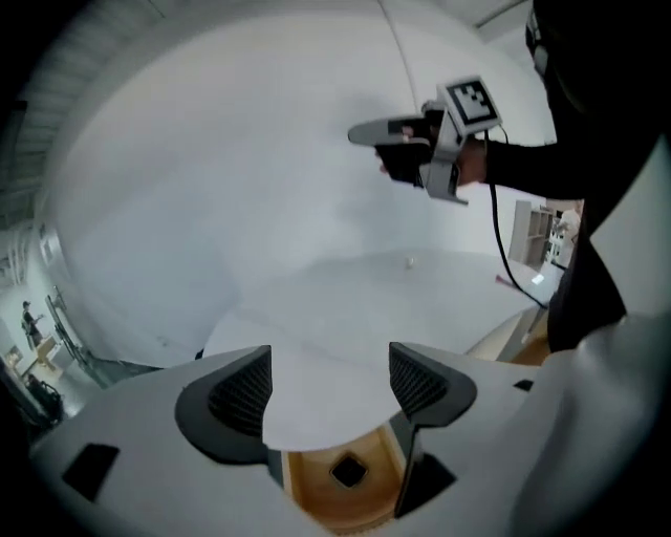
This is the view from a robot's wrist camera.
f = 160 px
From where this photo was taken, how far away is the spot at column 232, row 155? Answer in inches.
18.0 in
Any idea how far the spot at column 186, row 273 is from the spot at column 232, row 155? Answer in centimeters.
57.2 cm
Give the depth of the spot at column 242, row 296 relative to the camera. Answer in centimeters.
70.3 cm
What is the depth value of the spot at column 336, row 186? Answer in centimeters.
57.5 cm
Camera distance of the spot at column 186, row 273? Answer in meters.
0.604 m
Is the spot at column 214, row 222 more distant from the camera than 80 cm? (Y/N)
N
